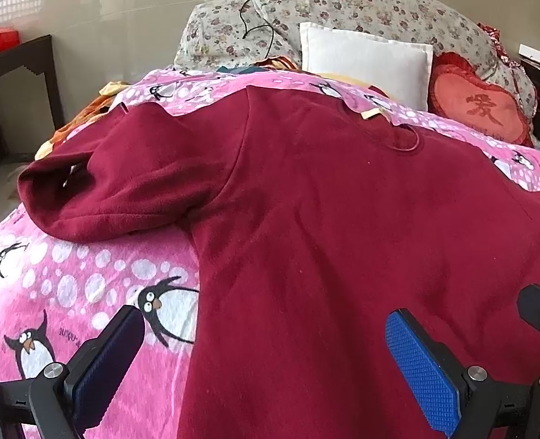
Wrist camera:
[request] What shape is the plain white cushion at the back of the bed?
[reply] Roughly square or rectangular
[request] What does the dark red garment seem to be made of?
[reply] Soft knit fabric
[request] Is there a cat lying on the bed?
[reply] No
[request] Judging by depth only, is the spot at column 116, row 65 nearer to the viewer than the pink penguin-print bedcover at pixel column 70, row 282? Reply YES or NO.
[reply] NO.
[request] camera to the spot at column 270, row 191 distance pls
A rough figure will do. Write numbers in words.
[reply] Ten inches.
